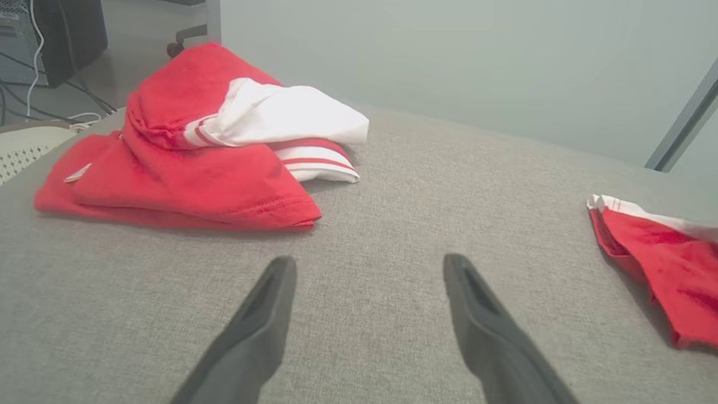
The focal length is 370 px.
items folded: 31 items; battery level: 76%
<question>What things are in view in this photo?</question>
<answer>Pieces of red and white fabric, a grey surface, gripper fingers, a pale partition and some cables are in view.</answer>
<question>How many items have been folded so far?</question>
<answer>So far, 31 items have been folded.</answer>
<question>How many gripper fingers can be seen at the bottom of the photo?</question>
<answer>Two gripper fingers can be seen.</answer>
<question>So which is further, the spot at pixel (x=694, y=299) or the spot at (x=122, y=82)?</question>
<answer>The spot at (x=122, y=82).</answer>
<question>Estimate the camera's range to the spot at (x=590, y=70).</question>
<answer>73.6 centimeters.</answer>
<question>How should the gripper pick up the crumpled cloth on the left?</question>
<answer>Pinch a raised fold gently.</answer>
